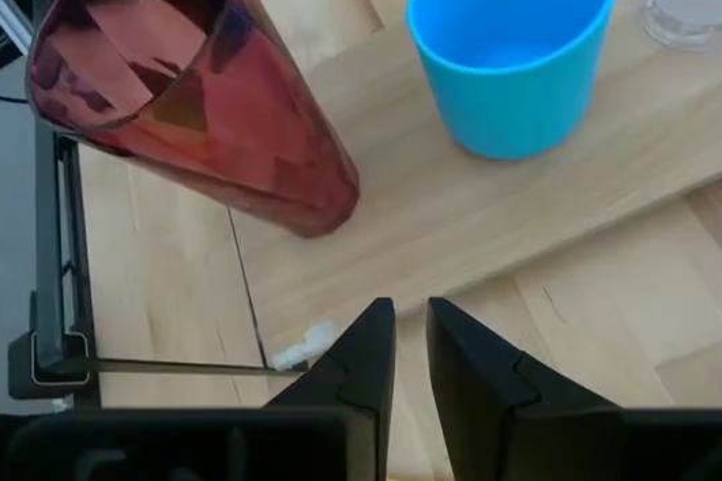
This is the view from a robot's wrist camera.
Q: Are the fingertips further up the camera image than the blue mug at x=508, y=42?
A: no
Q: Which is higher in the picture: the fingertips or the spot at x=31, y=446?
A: the fingertips
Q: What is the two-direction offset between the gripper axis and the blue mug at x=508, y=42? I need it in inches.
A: 2.7 to the right, 2.9 up
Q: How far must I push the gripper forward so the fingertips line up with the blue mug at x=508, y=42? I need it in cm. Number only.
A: 19.6
